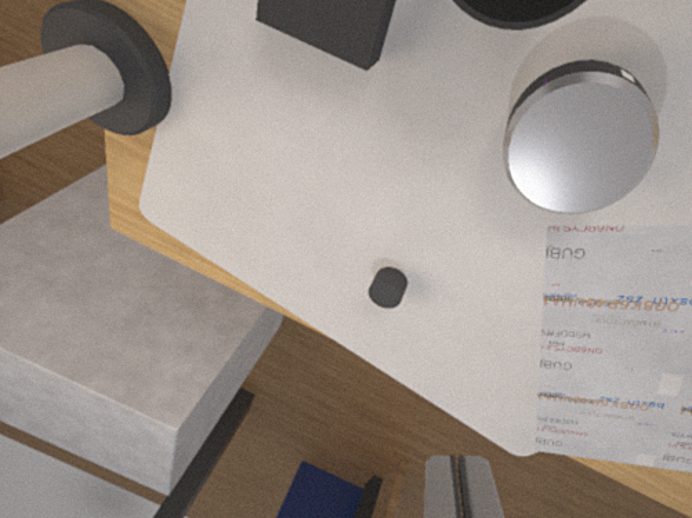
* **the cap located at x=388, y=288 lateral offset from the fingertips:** 32 mm left.
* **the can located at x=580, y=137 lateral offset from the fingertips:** 82 mm right.
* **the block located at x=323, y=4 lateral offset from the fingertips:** 64 mm left.
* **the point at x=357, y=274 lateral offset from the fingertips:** 63 mm left.
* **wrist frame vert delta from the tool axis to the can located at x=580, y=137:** 60 mm up.
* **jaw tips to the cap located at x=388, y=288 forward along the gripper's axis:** 252 mm.
